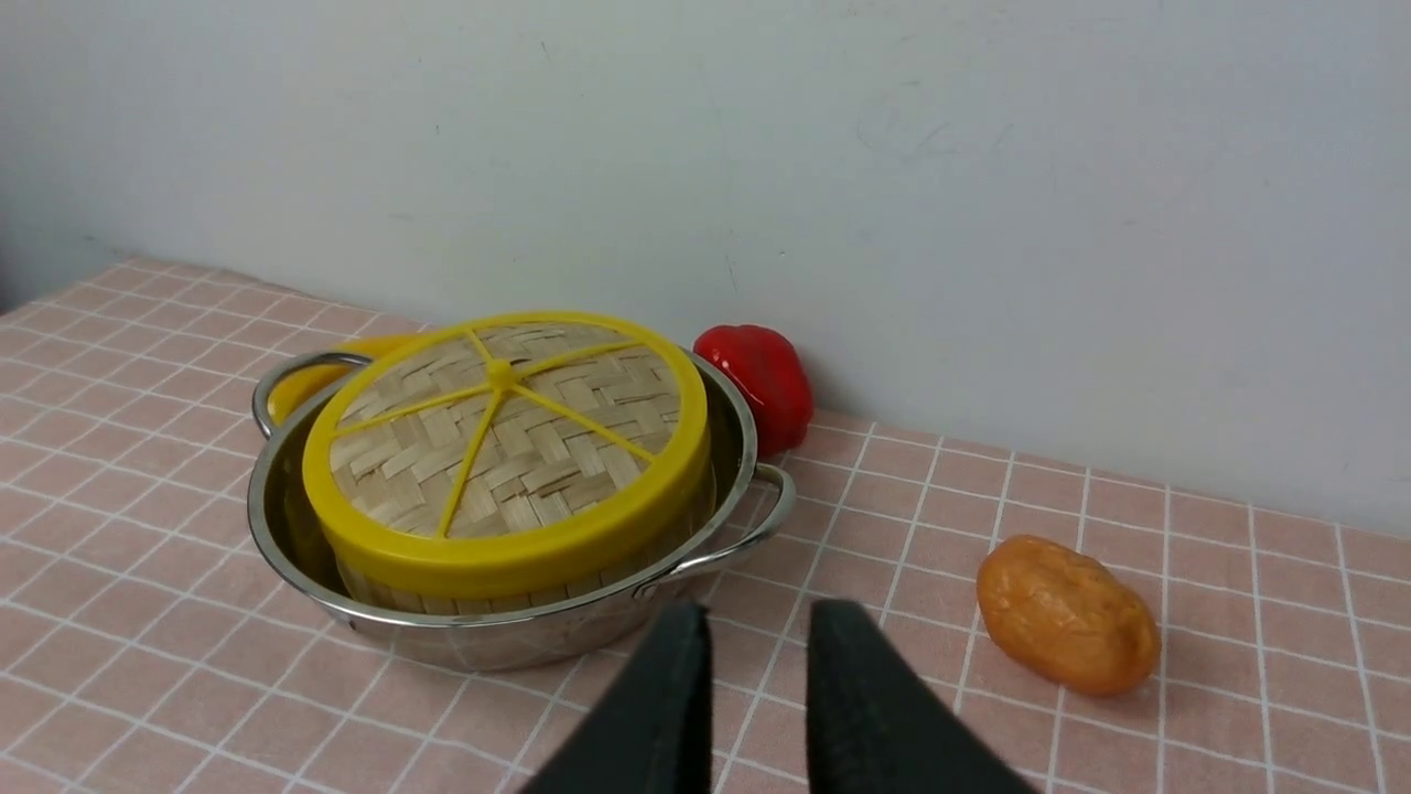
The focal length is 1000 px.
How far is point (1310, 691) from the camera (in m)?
0.505
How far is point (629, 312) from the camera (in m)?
0.766
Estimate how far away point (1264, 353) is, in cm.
59.0
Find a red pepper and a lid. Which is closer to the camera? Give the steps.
Red pepper: at (752, 354), depth ≈ 66.8 cm
Lid: at (507, 453), depth ≈ 52.6 cm
Compare the depths: 52.6 < 66.8
Closer to the camera: lid
